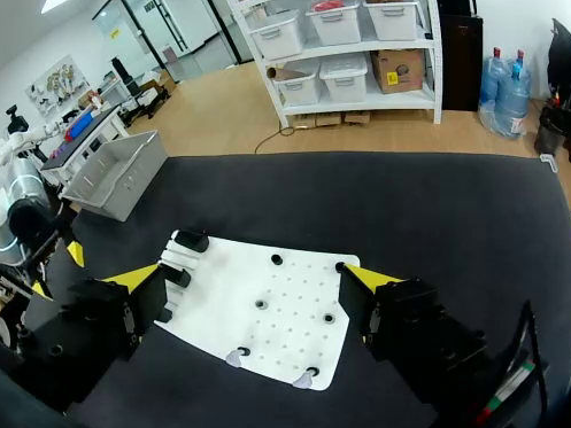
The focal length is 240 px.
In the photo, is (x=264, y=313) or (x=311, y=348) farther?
(x=264, y=313)

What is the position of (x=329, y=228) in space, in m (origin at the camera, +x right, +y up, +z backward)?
(0.057, -0.020, -0.313)

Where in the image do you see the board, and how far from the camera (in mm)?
[240,312], 275 mm

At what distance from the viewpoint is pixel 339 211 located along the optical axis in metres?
0.323

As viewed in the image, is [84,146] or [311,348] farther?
[84,146]

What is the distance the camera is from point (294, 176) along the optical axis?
389 mm

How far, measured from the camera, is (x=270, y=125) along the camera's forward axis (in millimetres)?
1868

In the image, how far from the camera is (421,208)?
28.4 centimetres

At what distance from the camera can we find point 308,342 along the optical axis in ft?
0.765

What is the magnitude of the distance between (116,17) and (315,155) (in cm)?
498.8

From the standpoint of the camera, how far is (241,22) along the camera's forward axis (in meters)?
1.111

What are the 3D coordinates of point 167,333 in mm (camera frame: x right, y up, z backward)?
(-159, -175, -284)

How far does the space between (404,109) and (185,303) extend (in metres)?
1.782

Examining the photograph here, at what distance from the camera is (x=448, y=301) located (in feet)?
0.688

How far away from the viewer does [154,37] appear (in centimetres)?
289.3

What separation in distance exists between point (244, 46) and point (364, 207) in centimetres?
364.9

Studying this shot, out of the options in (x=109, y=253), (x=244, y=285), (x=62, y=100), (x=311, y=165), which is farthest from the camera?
(x=62, y=100)

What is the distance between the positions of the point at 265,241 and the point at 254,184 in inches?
4.64

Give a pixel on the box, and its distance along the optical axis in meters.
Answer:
(120, 174), 0.431 meters
